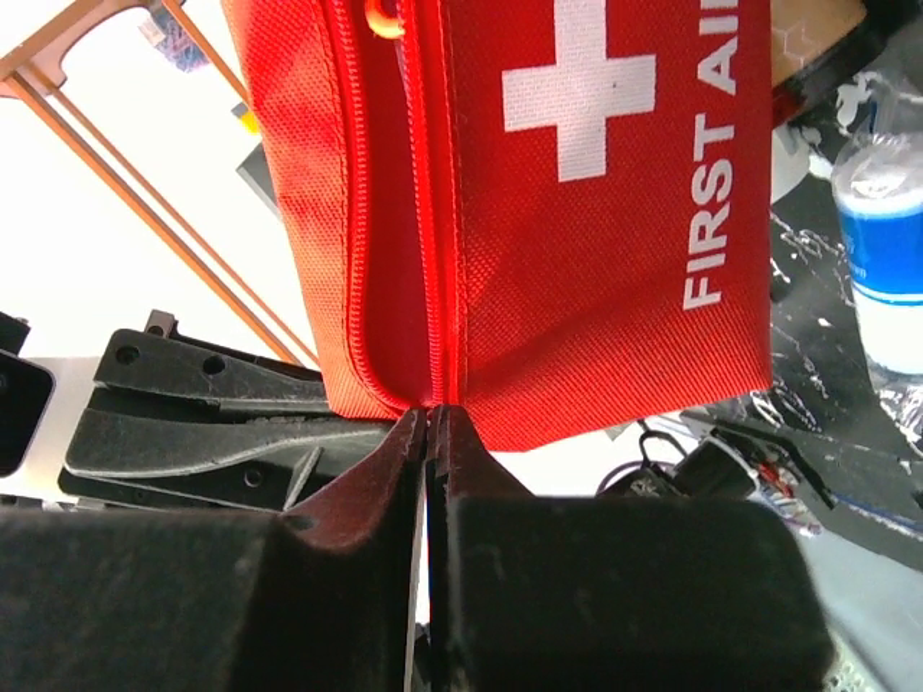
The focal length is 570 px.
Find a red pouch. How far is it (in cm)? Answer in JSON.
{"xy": [524, 186], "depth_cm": 13.4}
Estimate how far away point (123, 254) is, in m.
0.798
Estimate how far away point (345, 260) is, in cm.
14.3
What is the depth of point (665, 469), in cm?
56.0
